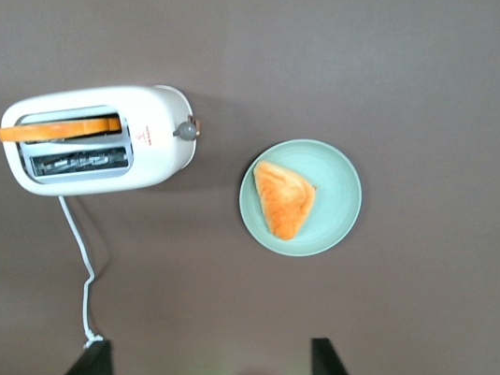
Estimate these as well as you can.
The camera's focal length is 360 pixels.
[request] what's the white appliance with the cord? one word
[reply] Toaster
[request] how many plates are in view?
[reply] Just one
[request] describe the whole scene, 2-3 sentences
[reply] A white toaster with a browned slice sticking out of one slot sits on the left of a plain brownish surface, its white cord trailing down. To the right of it is a round pale green plate with a golden-brown piece of bread or pastry on it. Two dark gripper tips show at the bottom edge.
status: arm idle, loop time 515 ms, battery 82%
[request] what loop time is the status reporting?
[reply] The loop time is 515 ms.
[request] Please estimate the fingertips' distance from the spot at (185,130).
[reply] I estimate 34.7cm.
